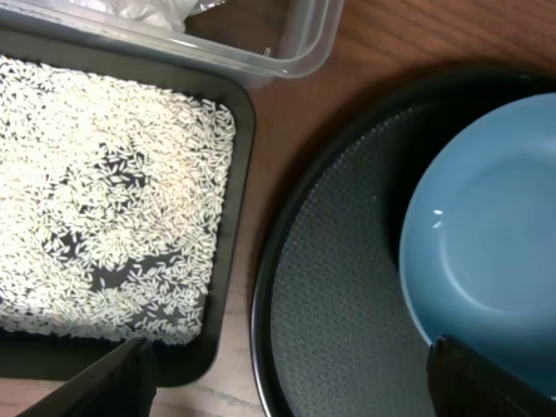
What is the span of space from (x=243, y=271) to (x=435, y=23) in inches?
8.86

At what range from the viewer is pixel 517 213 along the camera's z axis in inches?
11.80

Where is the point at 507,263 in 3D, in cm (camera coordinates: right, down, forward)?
(17.6, 4.2, 30.2)

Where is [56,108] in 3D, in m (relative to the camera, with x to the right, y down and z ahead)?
(-0.133, -0.060, 0.251)

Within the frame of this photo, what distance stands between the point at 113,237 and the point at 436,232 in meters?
0.222

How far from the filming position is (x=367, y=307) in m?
0.300

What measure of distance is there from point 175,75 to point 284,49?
0.239 feet

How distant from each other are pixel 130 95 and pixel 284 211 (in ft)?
0.397

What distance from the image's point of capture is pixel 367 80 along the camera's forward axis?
0.286 meters

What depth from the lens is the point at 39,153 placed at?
252mm

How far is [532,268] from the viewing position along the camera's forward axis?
30.4cm

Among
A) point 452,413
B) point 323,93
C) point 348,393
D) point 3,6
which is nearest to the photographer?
point 452,413

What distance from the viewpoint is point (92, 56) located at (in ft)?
0.810

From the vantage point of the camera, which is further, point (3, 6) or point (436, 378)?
point (3, 6)

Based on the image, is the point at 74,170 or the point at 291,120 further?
the point at 291,120

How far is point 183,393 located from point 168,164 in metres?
0.163

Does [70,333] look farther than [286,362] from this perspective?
No

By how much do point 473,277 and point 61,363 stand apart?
0.953 ft

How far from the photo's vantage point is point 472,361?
0.076 m

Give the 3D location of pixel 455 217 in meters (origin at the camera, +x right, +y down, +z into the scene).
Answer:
(0.130, 0.006, 0.293)

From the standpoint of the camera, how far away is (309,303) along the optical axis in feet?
0.957

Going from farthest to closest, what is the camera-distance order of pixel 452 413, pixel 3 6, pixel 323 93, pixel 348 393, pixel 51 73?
pixel 348 393 → pixel 323 93 → pixel 51 73 → pixel 3 6 → pixel 452 413

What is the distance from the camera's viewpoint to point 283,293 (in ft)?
0.942
